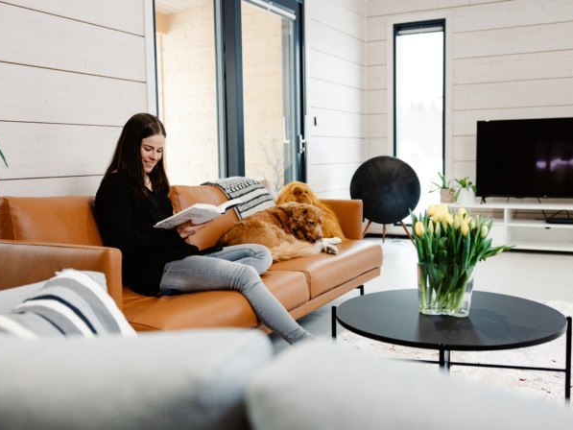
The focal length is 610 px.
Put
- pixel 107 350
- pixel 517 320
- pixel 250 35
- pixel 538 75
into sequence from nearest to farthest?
1. pixel 107 350
2. pixel 517 320
3. pixel 250 35
4. pixel 538 75

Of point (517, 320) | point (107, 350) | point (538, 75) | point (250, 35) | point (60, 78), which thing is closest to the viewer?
point (107, 350)

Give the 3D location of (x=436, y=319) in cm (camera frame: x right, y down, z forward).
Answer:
(52, 36, 211)

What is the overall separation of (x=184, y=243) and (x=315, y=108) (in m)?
3.32

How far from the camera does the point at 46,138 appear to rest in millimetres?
2837

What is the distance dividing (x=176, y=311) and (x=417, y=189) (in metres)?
4.11

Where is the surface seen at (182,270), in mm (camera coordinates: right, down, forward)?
(-415, 221, 2458)

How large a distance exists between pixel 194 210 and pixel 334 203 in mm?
1795

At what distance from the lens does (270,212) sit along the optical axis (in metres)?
3.40

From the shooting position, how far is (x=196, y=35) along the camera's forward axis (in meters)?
4.55

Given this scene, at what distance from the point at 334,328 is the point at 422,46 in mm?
4848

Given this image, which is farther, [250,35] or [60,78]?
[250,35]

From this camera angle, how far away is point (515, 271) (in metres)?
4.74

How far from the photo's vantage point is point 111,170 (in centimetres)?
261

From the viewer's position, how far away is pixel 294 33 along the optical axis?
209 inches

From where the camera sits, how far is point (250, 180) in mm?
3744

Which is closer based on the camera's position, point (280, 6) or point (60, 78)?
point (60, 78)

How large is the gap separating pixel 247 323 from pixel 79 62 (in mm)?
1553

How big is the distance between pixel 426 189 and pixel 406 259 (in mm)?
1418

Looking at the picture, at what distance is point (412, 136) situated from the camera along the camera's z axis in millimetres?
6617

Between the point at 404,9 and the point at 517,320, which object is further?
the point at 404,9

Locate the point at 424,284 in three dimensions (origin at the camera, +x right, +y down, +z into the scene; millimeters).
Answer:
(483, 243, 2134)

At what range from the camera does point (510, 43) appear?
5.94 meters
